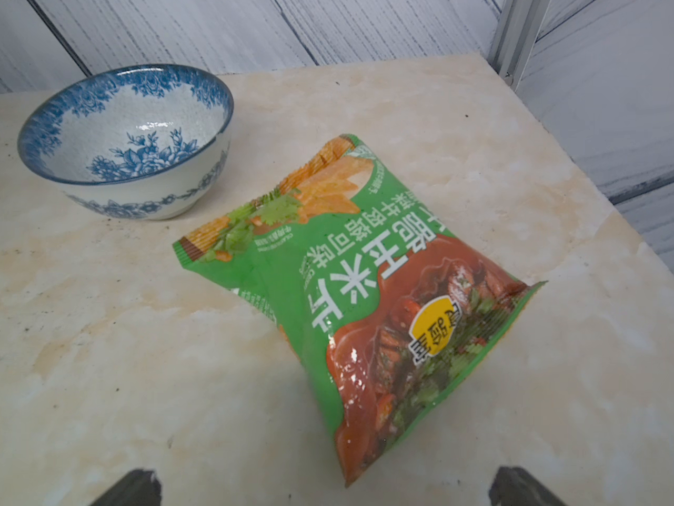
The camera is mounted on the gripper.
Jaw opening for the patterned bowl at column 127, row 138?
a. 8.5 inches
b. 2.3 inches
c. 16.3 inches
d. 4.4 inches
d
